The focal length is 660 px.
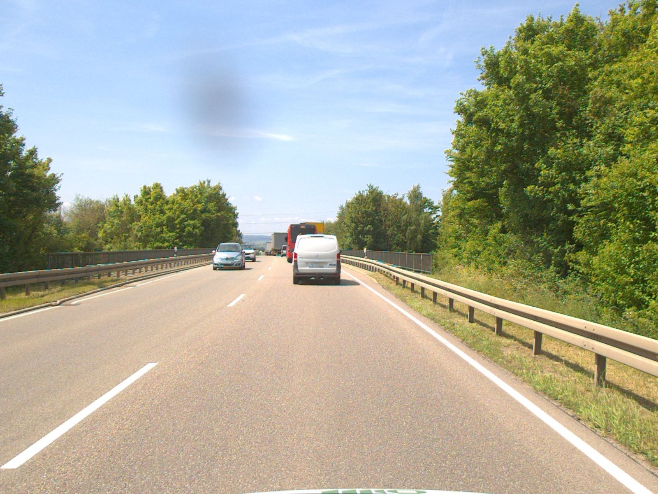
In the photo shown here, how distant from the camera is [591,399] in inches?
248

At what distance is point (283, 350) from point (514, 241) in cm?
1308

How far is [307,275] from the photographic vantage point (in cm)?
2479

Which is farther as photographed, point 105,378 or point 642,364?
point 105,378

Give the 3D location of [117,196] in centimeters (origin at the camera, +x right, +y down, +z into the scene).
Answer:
(-2399, -539, 7547)

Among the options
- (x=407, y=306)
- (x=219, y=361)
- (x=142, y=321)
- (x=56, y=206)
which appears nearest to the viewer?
(x=219, y=361)

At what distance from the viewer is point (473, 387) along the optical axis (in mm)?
7215

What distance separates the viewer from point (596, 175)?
13.5 m

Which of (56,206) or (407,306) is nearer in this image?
(407,306)

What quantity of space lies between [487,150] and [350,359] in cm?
1138

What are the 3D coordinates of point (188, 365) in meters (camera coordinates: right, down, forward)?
(-1.77, 1.42, 8.40)

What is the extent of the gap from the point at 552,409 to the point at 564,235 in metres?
11.5

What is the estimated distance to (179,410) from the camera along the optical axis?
628 centimetres

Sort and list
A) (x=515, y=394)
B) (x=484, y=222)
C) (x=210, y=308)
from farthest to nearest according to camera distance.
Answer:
(x=484, y=222)
(x=210, y=308)
(x=515, y=394)

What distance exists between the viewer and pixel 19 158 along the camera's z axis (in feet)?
77.4

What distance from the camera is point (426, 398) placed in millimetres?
6625

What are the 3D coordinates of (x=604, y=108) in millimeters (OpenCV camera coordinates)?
(6454, -3102, 15451)

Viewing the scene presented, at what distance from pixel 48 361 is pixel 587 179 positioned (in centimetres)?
1161

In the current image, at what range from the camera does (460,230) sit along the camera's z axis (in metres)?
30.4

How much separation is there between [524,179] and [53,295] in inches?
533

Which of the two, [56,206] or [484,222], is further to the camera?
[56,206]

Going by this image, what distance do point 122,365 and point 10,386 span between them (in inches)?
58.1

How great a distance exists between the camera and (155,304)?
17208 millimetres
